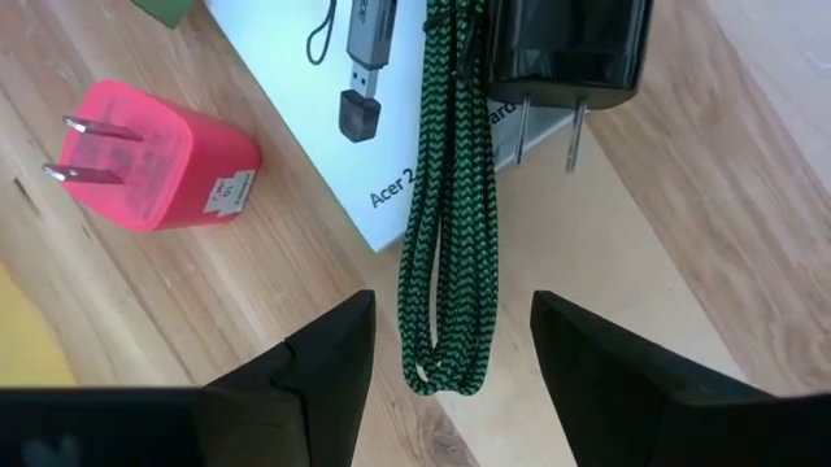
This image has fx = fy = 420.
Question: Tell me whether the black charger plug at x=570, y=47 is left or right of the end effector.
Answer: Right

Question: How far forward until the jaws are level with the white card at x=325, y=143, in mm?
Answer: 29mm

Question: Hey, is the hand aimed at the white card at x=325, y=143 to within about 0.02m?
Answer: No

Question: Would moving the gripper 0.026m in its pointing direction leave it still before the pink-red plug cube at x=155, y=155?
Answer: No

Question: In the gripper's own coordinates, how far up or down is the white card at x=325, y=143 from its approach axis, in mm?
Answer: Up 39mm

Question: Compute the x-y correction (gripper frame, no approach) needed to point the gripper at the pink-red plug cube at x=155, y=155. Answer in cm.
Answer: Left 7.8cm, up 3.9cm

